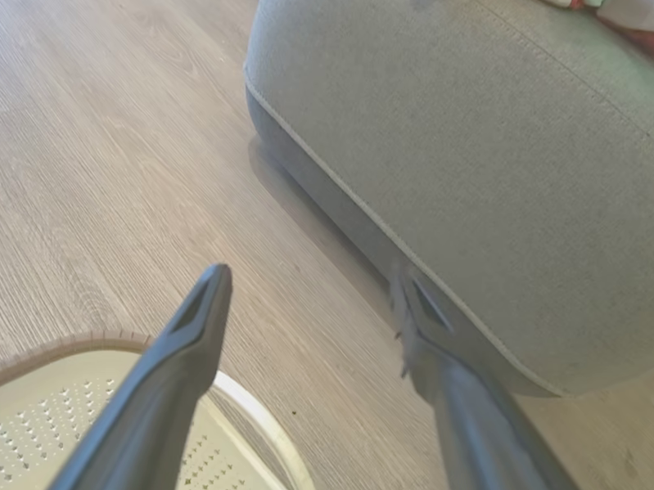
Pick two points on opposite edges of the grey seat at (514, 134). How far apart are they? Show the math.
Physical size ≈ 27.6 cm
Endpoints: (416, 266), (599, 23)
Size in the image = √((599 - 416)² + (266 - 23)²) = 304 px
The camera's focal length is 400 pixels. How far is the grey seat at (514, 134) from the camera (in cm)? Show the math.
Distance from the camera = focal length × physical size / size in the image = 400 × 27.6 / 304 = 36.3 cm
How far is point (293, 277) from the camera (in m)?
0.51
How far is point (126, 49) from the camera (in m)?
0.66
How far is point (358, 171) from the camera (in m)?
0.45
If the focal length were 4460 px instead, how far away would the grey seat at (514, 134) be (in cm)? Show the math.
Distance from the camera = focal length × physical size / size in the image = 4460 × 27.6 / 304 = 404.9 cm
